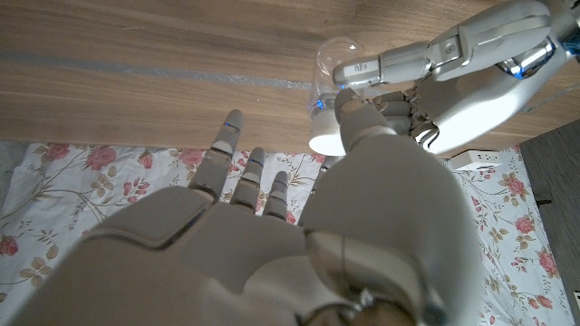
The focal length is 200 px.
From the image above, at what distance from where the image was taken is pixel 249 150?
580 mm

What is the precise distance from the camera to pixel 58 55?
284 mm

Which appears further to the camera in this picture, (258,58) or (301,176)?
(301,176)

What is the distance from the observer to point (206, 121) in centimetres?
44.3

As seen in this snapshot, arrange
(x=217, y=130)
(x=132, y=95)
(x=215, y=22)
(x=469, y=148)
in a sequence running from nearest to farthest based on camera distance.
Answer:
(x=215, y=22)
(x=132, y=95)
(x=217, y=130)
(x=469, y=148)

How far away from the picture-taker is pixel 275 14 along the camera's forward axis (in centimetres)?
25.7

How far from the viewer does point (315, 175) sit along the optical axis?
0.622 metres

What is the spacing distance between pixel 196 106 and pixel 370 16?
1.082ft

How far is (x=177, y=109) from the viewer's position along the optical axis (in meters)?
0.401

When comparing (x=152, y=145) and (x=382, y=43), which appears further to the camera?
(x=152, y=145)

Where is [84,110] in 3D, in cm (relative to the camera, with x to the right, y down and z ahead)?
(-39.8, -10.6, 38.4)

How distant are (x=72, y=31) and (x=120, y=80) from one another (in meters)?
0.076

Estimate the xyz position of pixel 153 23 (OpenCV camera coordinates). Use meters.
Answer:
(-0.178, -0.172, 0.257)

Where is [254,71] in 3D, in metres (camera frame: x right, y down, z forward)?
(-0.065, -0.152, 0.333)

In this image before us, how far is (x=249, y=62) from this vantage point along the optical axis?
0.317 metres

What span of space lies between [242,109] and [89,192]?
40.5cm

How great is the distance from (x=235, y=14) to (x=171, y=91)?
0.183 m

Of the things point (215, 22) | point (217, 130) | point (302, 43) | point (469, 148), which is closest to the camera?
point (215, 22)

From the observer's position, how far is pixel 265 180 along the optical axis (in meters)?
0.575

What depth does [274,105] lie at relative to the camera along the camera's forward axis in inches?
16.27

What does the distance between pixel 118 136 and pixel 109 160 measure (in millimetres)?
76

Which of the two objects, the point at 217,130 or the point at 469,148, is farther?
the point at 469,148

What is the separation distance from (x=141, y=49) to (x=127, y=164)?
334mm
